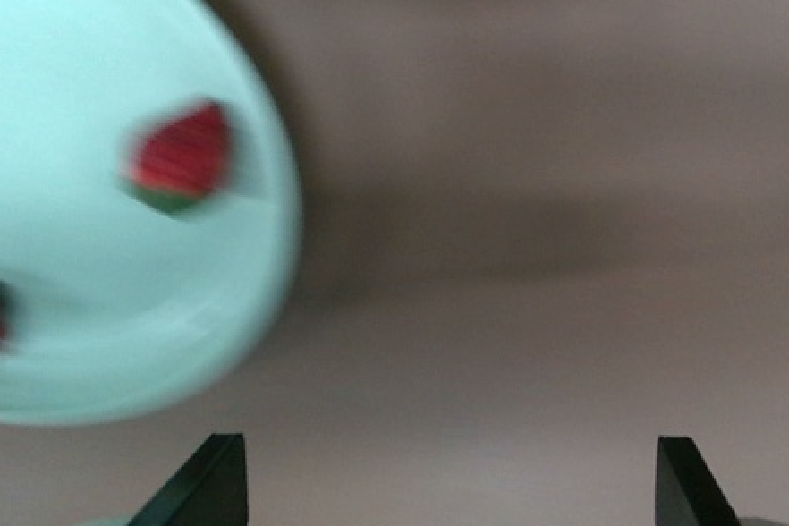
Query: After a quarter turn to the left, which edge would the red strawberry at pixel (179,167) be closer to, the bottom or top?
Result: Bottom.
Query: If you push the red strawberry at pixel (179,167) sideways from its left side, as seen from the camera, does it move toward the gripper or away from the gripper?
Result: Toward the gripper.
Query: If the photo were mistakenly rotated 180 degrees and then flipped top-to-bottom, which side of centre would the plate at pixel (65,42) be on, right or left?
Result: Right.
